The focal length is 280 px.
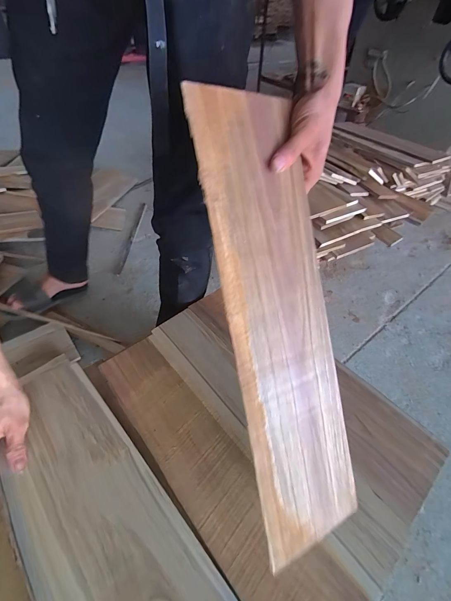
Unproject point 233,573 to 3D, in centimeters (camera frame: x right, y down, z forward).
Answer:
(0.9, 33.3, 34.4)

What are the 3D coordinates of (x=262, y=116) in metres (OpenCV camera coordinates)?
(0.039, -0.194, 0.297)

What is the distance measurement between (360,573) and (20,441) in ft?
1.544

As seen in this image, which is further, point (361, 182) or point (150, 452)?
point (361, 182)

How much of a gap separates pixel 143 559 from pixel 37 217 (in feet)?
4.484

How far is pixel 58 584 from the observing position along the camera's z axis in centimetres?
30.8

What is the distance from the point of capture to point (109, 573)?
0.323m

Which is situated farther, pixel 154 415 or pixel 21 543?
pixel 154 415

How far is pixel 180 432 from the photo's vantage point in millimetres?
451

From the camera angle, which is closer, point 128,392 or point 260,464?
point 260,464

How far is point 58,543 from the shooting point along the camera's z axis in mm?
331

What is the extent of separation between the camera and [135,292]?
1.030m

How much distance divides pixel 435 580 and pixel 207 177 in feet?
2.837

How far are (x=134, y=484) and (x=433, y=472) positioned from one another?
444 mm

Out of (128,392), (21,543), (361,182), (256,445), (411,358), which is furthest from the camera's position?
(361,182)

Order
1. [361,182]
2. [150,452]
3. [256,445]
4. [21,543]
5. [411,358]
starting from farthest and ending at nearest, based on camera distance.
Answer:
1. [361,182]
2. [411,358]
3. [150,452]
4. [21,543]
5. [256,445]

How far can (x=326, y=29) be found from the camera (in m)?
0.297

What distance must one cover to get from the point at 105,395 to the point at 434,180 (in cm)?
173.3

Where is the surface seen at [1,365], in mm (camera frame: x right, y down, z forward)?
(-297, 86, 375)

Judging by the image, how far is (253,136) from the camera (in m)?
0.290

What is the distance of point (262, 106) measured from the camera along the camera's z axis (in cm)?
29.6

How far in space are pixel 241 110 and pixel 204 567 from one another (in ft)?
1.711

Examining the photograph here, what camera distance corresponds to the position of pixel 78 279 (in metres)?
0.921
